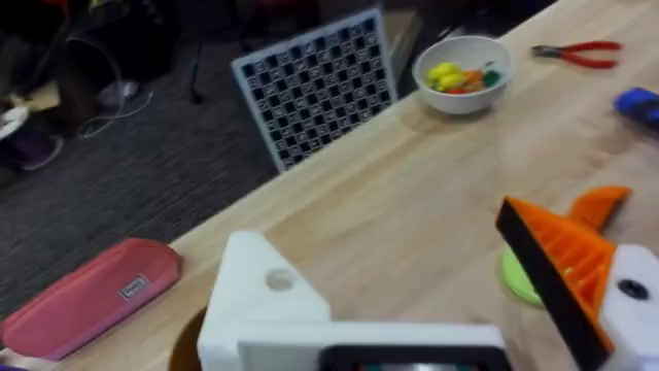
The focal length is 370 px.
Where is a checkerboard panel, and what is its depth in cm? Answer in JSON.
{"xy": [313, 88], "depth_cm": 164.6}
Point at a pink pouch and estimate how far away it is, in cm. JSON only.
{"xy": [88, 299], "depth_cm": 51.6}
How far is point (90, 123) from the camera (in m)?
2.871
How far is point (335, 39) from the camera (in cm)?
152.6
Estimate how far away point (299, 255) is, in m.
0.553
